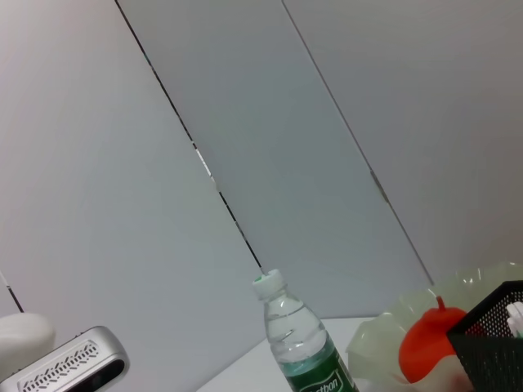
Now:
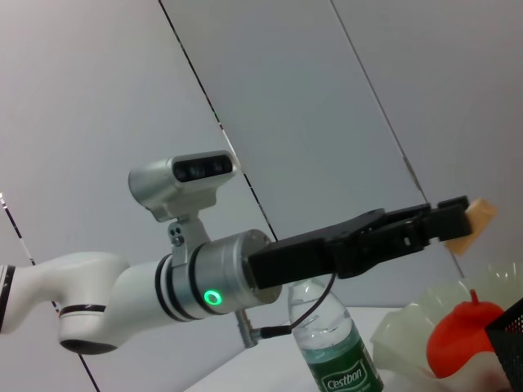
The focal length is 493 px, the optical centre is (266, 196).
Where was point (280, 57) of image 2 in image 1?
[249, 79]
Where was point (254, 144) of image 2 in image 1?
[228, 163]
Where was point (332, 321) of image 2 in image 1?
[307, 334]
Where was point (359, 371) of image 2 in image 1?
[335, 381]
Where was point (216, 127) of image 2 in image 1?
[190, 146]
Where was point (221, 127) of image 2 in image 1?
[195, 146]
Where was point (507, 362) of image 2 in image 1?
[468, 364]
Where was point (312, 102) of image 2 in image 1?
[282, 121]
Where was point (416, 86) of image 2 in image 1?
[378, 105]
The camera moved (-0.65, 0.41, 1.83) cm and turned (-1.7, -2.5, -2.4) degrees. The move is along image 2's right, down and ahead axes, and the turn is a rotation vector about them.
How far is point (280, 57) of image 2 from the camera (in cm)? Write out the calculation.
Same point in image 1: (249, 79)
Lens distortion: small
Without the rotation = (249, 79) rotated by (1.7, 2.5, 2.4) degrees = (276, 63)
Disparity in y = 63 - 57 = 6 px, too small to triangulate
Depth by eye ≈ 74.7 cm
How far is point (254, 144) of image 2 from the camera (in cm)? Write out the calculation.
Same point in image 1: (228, 163)
Lens distortion: small
Without the rotation = (228, 163) rotated by (1.7, 2.5, 2.4) degrees = (251, 147)
Disparity in x = 251 - 254 = -3 px, too small to triangulate
Depth by eye ≈ 90.6 cm
